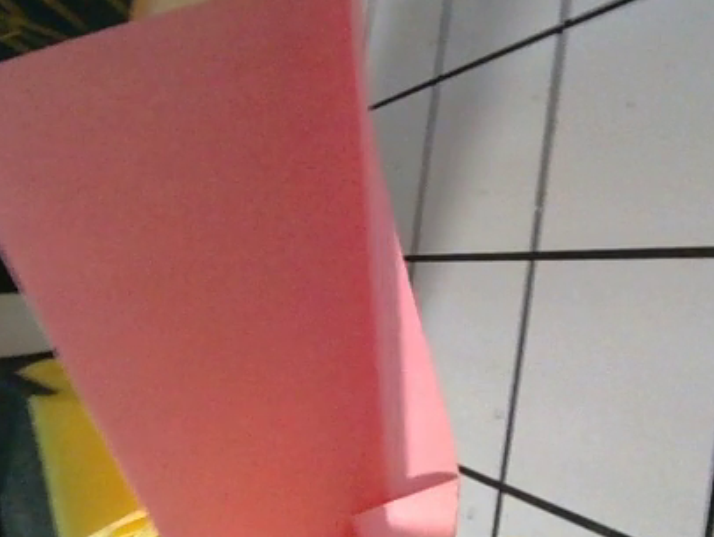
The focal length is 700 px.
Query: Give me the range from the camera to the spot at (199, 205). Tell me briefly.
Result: Roughly 115 mm.
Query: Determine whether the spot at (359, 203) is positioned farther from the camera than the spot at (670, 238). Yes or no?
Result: no
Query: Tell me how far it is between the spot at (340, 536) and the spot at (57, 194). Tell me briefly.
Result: Just about 74 mm.
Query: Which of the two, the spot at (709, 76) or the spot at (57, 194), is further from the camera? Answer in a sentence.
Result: That's the spot at (709, 76).
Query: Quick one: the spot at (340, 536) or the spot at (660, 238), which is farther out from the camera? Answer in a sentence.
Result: The spot at (660, 238) is farther.
